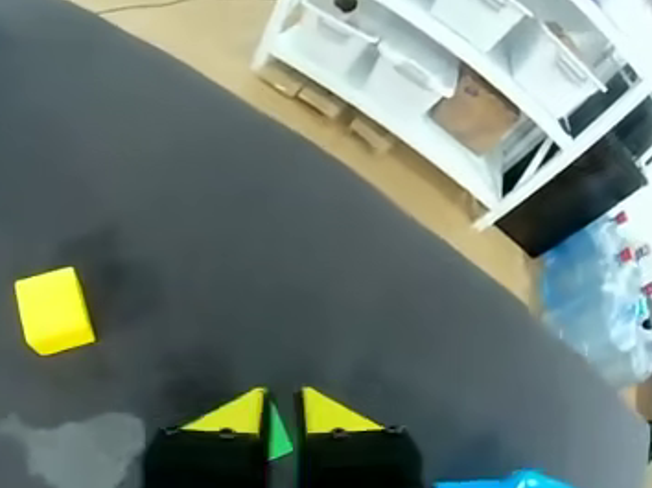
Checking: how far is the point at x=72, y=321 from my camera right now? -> 13.7 centimeters
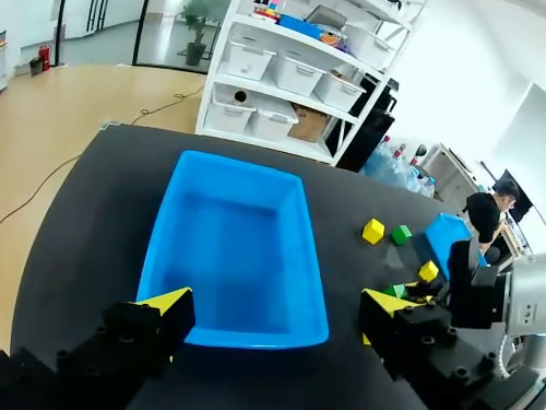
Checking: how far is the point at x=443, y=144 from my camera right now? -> 240.8 centimeters
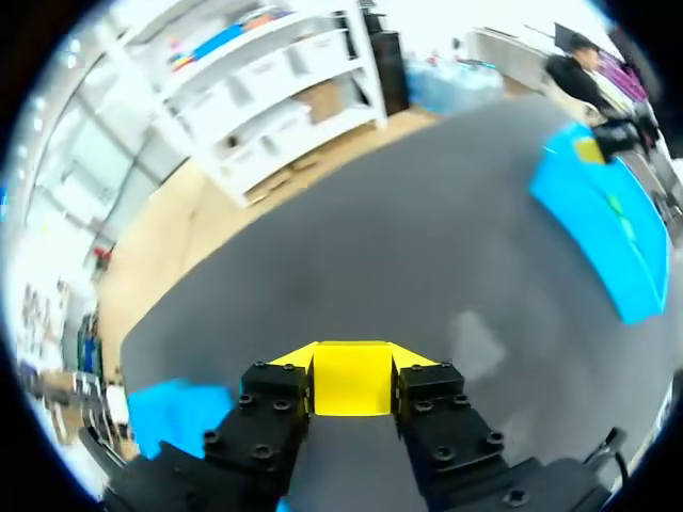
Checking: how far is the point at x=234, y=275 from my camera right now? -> 24.5 centimeters
